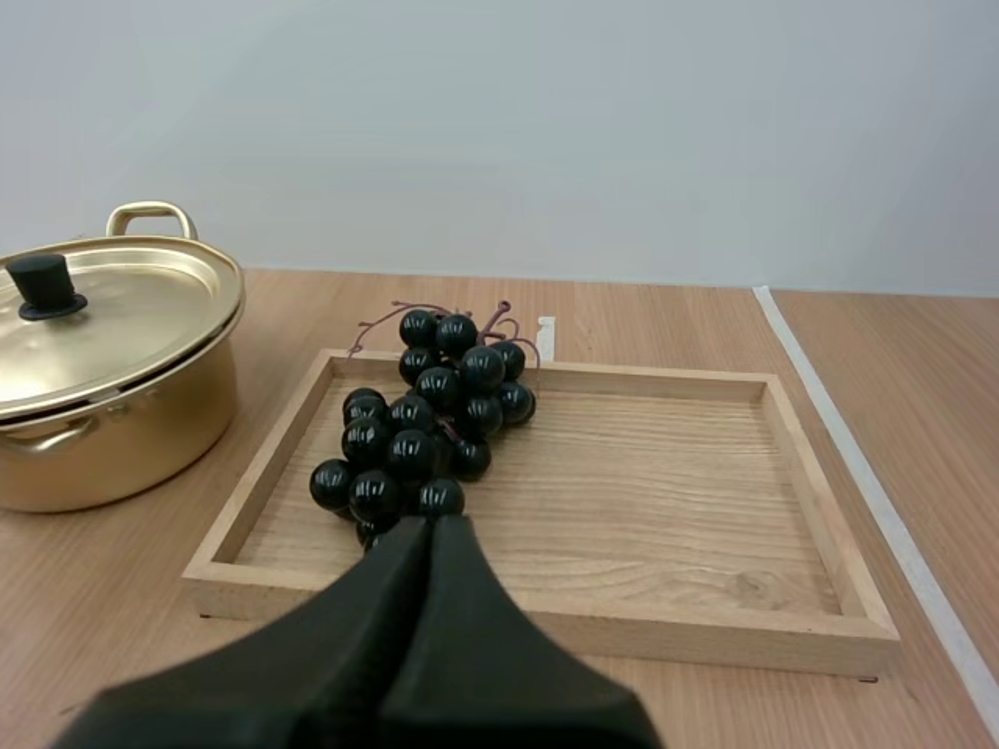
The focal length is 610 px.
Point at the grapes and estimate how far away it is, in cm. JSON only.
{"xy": [420, 423], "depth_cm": 25.3}
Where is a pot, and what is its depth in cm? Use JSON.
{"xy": [111, 384], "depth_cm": 24.0}
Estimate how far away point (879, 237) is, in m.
0.432
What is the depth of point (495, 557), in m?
0.253
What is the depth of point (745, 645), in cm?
21.6
